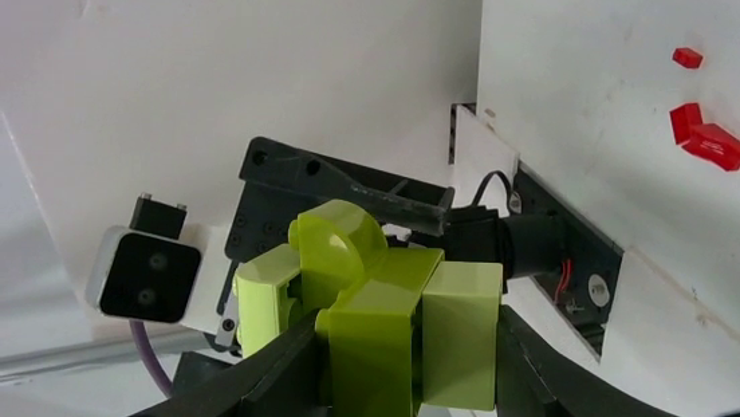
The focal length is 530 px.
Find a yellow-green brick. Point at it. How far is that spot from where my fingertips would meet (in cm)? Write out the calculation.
Where the fingertips would meet: at (412, 313), depth ≈ 14.9 cm
Yellow-green brick: at (463, 291), depth ≈ 12.8 cm
Forward = object depth − fingertip depth = 12.8 − 14.9 = -2.1 cm
Right of the fingertips ≈ 1.3 cm
Down from the fingertips ≈ -0.8 cm
Straight-line distance = √(forward² + right² + down²) = √((-2.1)² + 1.3² + (-0.8)²) = 2.6 cm
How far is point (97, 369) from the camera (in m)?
0.774
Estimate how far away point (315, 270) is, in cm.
14.5
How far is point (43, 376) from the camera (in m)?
0.750
